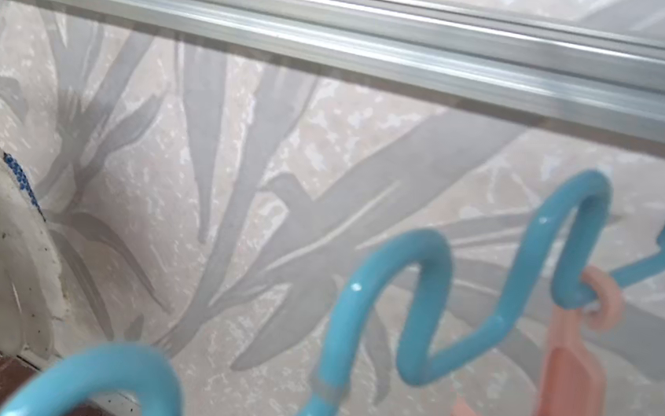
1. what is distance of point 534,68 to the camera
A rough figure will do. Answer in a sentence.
In this image, the depth of point 534,68 is roughly 10 inches.
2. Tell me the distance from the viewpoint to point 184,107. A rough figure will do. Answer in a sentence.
The distance between the lens and point 184,107 is 14 inches.
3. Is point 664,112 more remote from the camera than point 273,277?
No
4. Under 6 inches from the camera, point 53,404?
Yes
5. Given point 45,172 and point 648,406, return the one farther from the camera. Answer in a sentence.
Of the two, point 45,172 and point 648,406, the farther is point 45,172.
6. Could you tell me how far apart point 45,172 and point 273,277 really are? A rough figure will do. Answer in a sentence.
Point 45,172 and point 273,277 are 9 inches apart.
